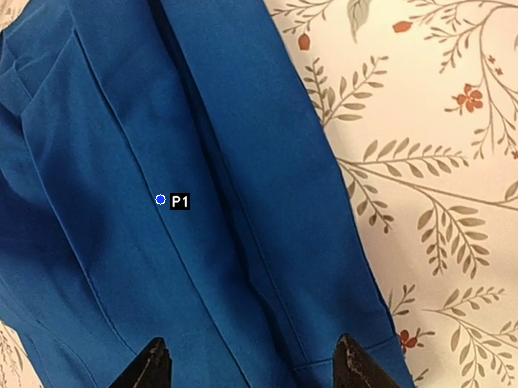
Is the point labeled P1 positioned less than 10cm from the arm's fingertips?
Yes.

